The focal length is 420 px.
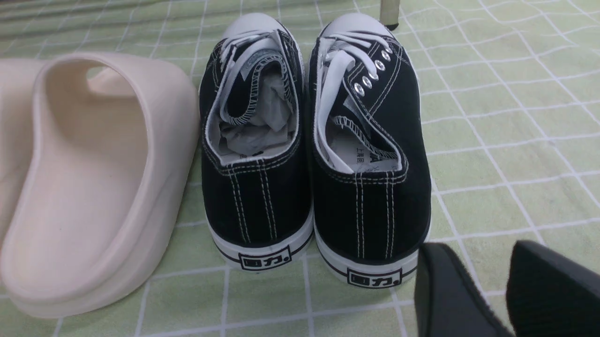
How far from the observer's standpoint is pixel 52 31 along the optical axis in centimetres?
63.9

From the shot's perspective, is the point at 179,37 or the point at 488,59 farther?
the point at 179,37

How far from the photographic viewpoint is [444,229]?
30.1 cm

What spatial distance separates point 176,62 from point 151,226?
0.940 feet

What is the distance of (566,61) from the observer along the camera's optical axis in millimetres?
436

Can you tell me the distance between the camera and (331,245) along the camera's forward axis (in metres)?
0.253

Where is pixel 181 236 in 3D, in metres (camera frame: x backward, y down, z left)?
(-0.315, 0.044, 0.094)

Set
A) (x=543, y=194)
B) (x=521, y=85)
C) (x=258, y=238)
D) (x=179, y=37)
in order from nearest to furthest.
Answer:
(x=258, y=238) < (x=543, y=194) < (x=521, y=85) < (x=179, y=37)

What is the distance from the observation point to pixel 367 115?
0.226 meters

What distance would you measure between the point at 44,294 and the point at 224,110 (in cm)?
14.8

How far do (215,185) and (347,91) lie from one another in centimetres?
9.1

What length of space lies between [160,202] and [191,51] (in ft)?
0.972

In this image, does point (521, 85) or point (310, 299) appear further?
point (521, 85)

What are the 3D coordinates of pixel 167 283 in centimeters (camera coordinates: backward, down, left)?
(-28.7, 7.2, 9.5)

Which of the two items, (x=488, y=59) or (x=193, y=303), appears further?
(x=488, y=59)

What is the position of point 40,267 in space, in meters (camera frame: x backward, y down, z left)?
(-0.273, 0.059, 0.172)

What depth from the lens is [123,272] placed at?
0.259m

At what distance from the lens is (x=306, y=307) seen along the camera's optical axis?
0.261 m

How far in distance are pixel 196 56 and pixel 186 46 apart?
0.037 meters

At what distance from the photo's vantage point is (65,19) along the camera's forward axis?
0.670 metres

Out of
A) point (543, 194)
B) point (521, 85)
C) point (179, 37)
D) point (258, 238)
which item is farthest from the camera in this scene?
point (179, 37)

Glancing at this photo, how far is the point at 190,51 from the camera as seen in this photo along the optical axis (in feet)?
1.708

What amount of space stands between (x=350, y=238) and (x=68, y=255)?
0.624ft
